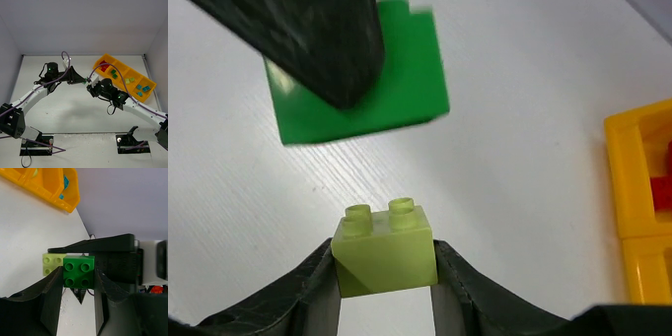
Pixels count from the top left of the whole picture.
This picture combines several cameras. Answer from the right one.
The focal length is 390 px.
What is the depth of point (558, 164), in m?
0.381
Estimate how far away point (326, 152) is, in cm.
34.7
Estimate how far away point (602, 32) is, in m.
0.438
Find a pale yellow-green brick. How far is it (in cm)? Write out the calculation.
Pixel: (383, 249)
Edge pixels: (332, 254), (432, 239)
Span in pixels = sqrt((432 - 332)^2 + (254 - 239)^2) = 101 px
True span: about 3.1 cm
Depth = focal length * true span / span in pixels = 390 * 3.1 / 101 = 12.0 cm
